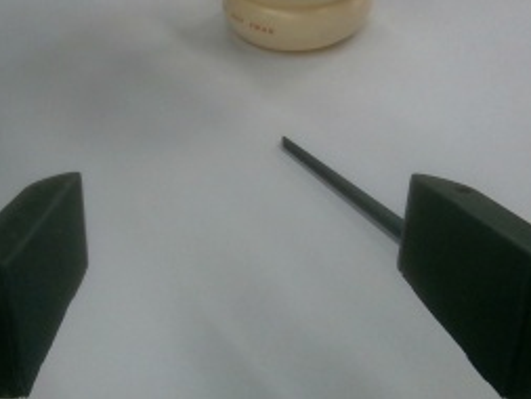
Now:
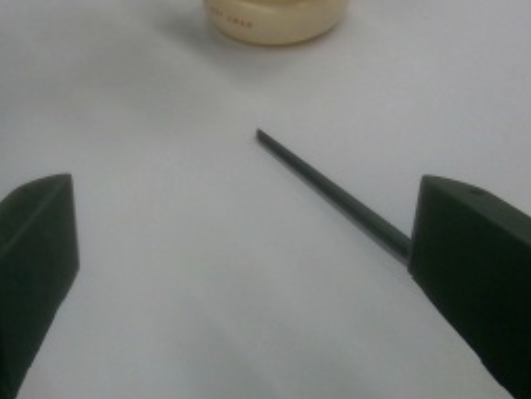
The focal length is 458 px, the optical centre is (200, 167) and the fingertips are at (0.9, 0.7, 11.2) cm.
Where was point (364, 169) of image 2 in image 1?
[386, 174]
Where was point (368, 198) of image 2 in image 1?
[388, 201]
